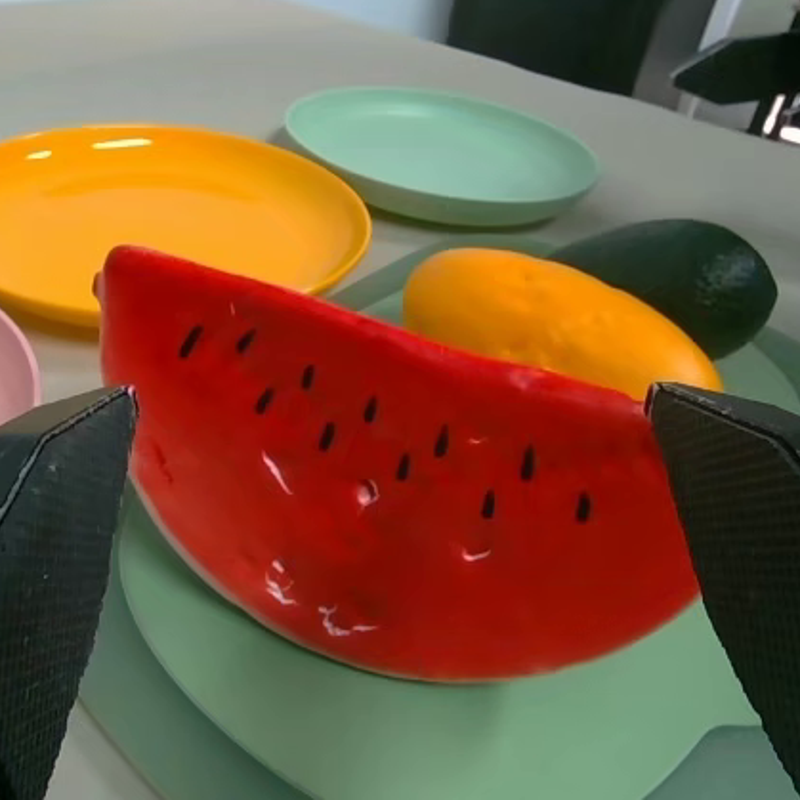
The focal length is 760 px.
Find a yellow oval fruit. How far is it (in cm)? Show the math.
Location: (503, 304)
Endpoints: (410, 278), (711, 363)
Apparent size = √((711 − 410)² + (363 − 278)²) = 313 px
Actual size ≈ 9.8 cm
Distance from the camera = focal length × actual size ÷ apparent size = 760 × 9.8 ÷ 313 = 23.8 cm
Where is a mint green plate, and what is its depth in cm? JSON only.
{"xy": [468, 159], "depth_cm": 48.2}
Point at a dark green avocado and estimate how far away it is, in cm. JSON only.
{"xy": [694, 270], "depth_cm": 27.6}
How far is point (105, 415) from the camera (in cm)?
9.2
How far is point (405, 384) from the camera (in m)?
0.159
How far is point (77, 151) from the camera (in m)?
0.391
